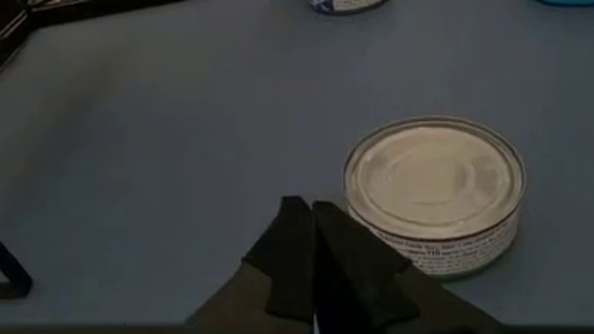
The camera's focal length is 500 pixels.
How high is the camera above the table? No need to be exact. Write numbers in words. Two hundred eleven millimetres.
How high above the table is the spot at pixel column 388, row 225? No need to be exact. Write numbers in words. Thirty-two millimetres.
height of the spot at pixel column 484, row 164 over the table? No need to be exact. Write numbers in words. Thirty-four millimetres.
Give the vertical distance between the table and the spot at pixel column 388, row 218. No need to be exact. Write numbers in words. Thirty-two millimetres.
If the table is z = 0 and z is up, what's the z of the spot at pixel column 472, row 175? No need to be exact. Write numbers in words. Thirty-three millimetres.
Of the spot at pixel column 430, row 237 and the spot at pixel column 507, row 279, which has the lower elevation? The spot at pixel column 507, row 279.
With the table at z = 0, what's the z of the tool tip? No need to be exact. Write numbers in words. One hundred twenty-seven millimetres.
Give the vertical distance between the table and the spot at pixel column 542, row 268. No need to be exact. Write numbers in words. Zero millimetres.
